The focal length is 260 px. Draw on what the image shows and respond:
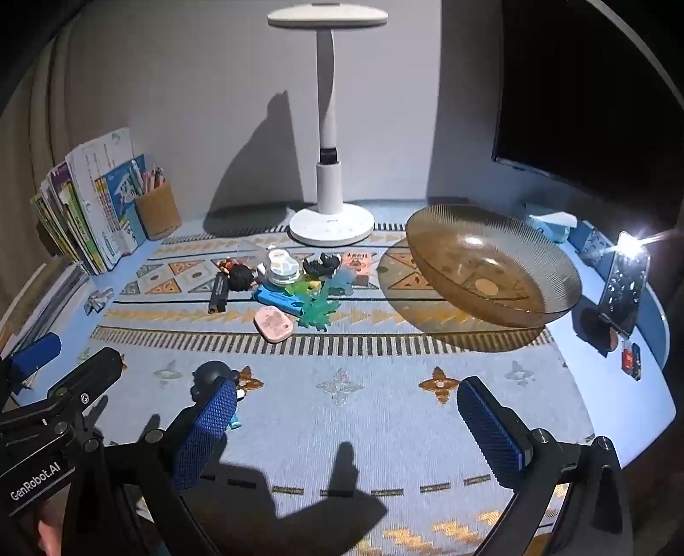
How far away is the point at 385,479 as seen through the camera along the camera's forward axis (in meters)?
0.178

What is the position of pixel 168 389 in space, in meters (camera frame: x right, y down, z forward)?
(-0.197, 0.096, 0.234)

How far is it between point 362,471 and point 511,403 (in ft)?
0.541

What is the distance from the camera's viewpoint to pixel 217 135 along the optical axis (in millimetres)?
429

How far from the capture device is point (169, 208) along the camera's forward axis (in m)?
0.489

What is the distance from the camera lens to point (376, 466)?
0.614 ft

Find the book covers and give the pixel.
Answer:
[109,201]

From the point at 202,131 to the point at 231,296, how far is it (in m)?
0.397

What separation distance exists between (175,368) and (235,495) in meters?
0.164

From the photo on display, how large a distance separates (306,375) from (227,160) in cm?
49.2

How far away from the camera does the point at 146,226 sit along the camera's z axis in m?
0.479

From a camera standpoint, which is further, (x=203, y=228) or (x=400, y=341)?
(x=203, y=228)

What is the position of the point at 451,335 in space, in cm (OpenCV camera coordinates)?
(12.4, 3.8, 29.0)

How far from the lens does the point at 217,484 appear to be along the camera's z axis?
168 millimetres

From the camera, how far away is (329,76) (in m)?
0.313

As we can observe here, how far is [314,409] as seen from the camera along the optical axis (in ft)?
0.748

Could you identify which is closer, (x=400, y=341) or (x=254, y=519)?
(x=254, y=519)

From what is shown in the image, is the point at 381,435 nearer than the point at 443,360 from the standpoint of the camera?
Yes
